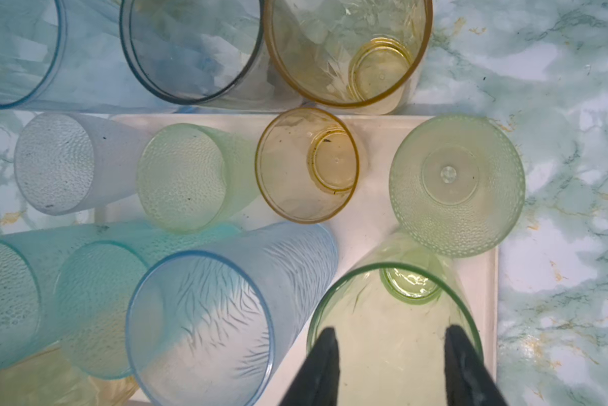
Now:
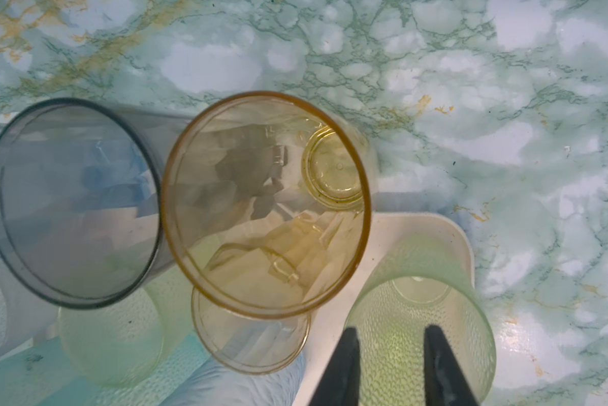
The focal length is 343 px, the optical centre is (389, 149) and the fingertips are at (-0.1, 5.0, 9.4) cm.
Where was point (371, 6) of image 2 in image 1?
out of view
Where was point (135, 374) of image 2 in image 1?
[197, 225]
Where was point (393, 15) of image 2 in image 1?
out of view
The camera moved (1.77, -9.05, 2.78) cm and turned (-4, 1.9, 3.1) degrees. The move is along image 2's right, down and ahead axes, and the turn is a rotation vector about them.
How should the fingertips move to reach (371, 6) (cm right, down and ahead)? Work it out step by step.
Match in image 1: out of view, so can't triangulate
Estimated depth ≈ 25.9 cm
Right of the camera ≈ -1.4 cm
Down from the camera ≈ -10.1 cm
From the fingertips = (right, down, depth) - fingertips = (-1.4, -10.1, 25.9) - (-0.1, 5.0, 9.4) = (-1.3, -15.1, 16.5) cm
Would closing now pinch that exact spot? no
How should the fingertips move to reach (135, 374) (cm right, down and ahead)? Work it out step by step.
Match in image 1: (197, 225)
Lens distortion: small
Corrected for the turn = (197, 225) rotated by (4, -1.9, -3.1) degrees = (188, 212)
Shift in y = 212 - 374 = -162 px
Pixels from centre = 212 - 149 = 63 px
Depth = (focal length × move down - pixels from centre × move ahead) / shift = (343 × (-9.05) - 63 × 2.78) / (-162) = (-3104.15 - 175.14) / (-162) = -3279.29 / (-162) = 20.2 cm
Right of the camera ≈ -15.1 cm
Down from the camera ≈ 12.4 cm
From the fingertips = (right, down, depth) - fingertips = (-15.1, 12.4, 20.2) - (-0.1, 5.0, 9.4) = (-15.0, 7.4, 10.8) cm
Would closing now pinch that exact spot? no
